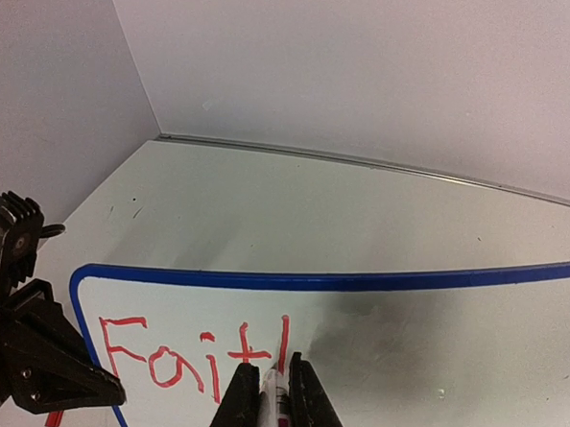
From where the picture was taken, the spot at (97, 330) is about 6.0 inches away.
The 3D distance between the spot at (287, 324) and the spot at (292, 131) comes to 18.2 inches.
From where the picture was taken, the spot at (298, 29) is about 16.3 inches away.
Taking depth into account, the spot at (449, 215) and the spot at (298, 29) are 12.8 inches apart.
Measured from the camera, the farther of the spot at (287, 324) and the spot at (33, 35) is the spot at (33, 35).
Comparing how far the spot at (449, 215) and the spot at (420, 378) are from the camera, the farther is the spot at (449, 215).
